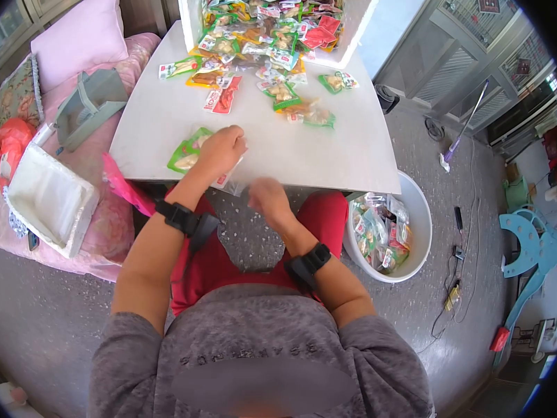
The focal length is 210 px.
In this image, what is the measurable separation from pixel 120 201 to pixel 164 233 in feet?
1.337

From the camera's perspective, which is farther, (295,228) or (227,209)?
(227,209)

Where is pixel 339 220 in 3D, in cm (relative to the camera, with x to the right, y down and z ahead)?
(15.3, 2.9, 52.2)

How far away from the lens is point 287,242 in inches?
15.20

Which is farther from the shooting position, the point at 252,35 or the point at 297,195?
the point at 297,195

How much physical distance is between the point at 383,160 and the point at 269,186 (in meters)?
0.355

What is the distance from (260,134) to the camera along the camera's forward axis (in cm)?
47.6

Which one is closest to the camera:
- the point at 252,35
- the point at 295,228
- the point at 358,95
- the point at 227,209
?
the point at 295,228

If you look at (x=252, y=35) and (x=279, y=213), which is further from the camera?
(x=252, y=35)

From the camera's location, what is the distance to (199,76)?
0.489 metres

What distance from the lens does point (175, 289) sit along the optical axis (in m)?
0.414

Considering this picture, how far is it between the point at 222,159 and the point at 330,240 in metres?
0.312

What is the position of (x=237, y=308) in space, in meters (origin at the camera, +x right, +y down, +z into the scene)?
(-0.053, 0.133, 0.257)

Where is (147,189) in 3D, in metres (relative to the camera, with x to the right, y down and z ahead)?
(-0.414, -0.062, 0.581)

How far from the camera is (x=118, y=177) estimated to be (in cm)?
39.0

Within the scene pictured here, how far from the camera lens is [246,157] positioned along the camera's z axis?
1.521 ft

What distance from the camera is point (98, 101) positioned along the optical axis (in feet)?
1.498

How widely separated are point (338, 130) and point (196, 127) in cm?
36.9

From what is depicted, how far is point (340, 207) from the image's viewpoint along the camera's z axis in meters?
0.529

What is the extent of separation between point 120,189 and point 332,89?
2.133ft

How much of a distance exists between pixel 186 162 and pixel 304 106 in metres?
0.324

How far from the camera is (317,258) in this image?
1.200 ft

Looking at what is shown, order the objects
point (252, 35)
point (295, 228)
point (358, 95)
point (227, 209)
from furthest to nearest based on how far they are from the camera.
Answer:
1. point (227, 209)
2. point (358, 95)
3. point (252, 35)
4. point (295, 228)
